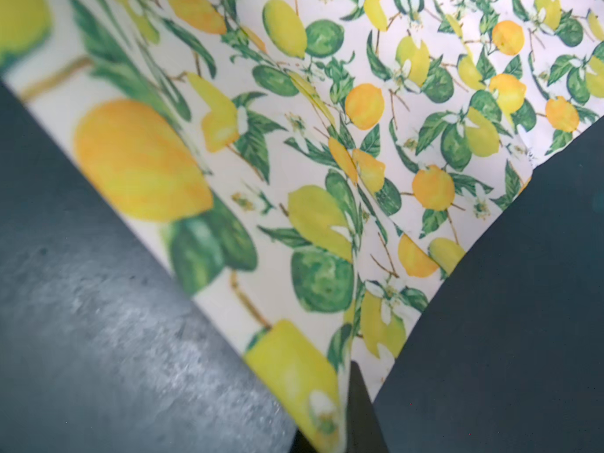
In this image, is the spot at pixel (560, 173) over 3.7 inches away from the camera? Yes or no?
Yes.
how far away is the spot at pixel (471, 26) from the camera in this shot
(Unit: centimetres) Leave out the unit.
15.8
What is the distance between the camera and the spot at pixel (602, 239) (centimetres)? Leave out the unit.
17.4
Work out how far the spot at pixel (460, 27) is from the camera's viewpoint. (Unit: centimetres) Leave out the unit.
15.7
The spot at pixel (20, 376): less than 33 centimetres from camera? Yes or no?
Yes.
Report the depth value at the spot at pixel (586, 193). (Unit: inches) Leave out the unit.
6.8
